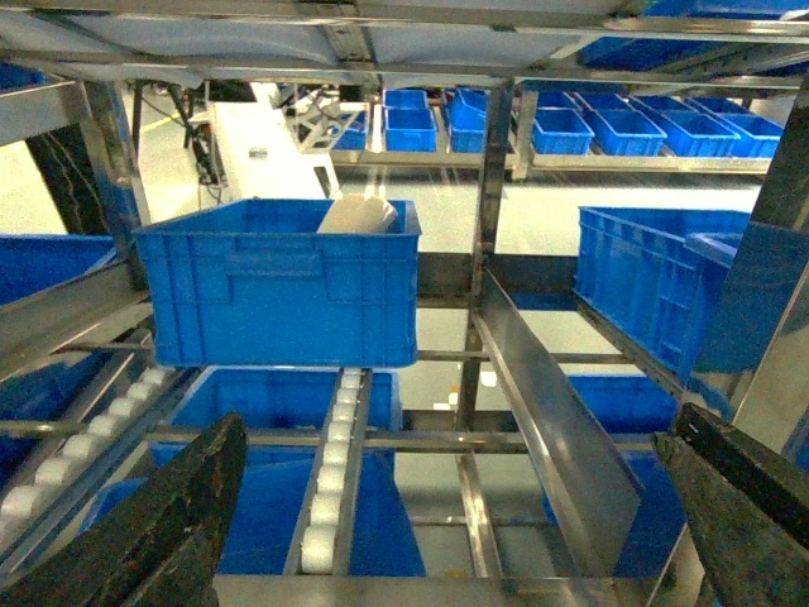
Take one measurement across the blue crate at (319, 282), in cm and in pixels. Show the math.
Actual size ≈ 29.8 cm
Edge pixels: (149, 282), (416, 282)
Apparent size = 416 − 149 = 267 px
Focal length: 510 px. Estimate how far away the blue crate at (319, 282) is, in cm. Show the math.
Distance = focal length × actual size / apparent size = 510 × 29.8 / 267 = 56.9 cm
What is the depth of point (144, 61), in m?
0.58
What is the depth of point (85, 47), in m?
0.53
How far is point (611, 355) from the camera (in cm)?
86.1
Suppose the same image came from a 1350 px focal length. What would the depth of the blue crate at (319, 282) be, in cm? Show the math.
Distance = focal length × actual size / apparent size = 1350 × 29.8 / 267 = 150.7 cm
